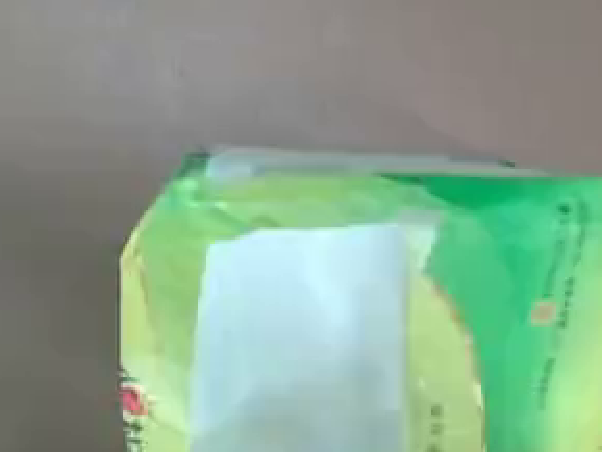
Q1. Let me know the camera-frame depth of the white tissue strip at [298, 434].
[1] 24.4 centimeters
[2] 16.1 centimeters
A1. 2

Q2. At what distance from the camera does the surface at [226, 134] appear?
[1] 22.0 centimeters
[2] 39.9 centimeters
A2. 1

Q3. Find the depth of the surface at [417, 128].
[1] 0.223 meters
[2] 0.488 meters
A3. 1

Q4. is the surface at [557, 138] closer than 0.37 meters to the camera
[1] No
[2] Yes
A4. 2

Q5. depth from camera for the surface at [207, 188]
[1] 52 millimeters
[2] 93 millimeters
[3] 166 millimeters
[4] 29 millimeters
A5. 3

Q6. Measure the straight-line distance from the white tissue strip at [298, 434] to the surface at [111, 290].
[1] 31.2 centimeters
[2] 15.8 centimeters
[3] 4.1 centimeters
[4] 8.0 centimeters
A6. 4

